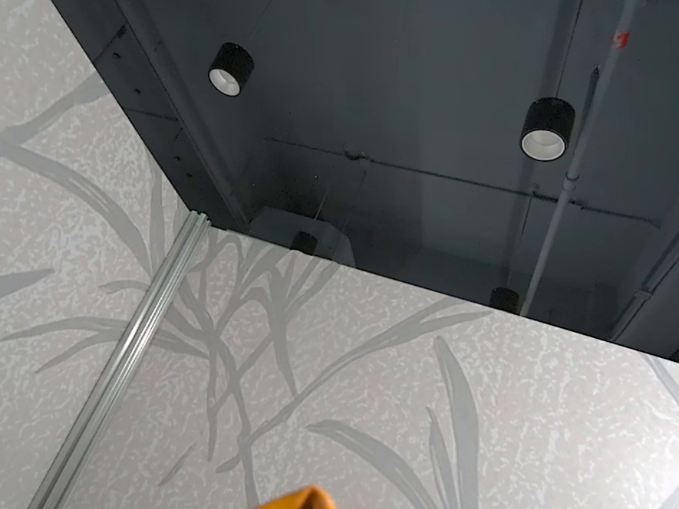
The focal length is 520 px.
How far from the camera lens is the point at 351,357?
0.81 m

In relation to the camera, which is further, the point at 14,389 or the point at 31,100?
the point at 14,389

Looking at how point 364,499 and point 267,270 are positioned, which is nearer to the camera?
point 364,499

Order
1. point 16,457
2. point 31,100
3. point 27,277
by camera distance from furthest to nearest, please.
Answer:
point 16,457 > point 27,277 > point 31,100

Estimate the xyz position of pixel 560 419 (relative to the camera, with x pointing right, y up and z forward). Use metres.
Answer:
(0.308, -0.217, 0.722)

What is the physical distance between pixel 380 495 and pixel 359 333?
228 mm

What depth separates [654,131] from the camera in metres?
2.86

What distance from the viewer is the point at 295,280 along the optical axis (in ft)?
2.92

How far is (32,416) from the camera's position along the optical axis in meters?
0.72

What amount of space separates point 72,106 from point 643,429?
33.64 inches

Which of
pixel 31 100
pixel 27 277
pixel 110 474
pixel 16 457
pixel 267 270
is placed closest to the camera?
pixel 31 100

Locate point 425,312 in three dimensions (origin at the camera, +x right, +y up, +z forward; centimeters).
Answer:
(13.7, -8.8, 82.8)

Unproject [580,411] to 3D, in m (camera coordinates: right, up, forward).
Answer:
(0.337, -0.206, 0.724)

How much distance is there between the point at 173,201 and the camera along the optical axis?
0.90 m

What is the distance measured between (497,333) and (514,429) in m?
0.13

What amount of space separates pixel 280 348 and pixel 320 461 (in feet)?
0.59

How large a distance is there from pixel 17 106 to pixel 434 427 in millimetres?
661

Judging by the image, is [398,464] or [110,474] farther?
[110,474]

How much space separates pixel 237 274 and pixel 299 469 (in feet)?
1.09

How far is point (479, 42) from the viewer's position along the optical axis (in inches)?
111.85

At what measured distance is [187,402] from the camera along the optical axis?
81.9 cm

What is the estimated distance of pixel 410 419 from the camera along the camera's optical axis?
75.4 centimetres

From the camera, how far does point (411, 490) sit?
0.71 meters
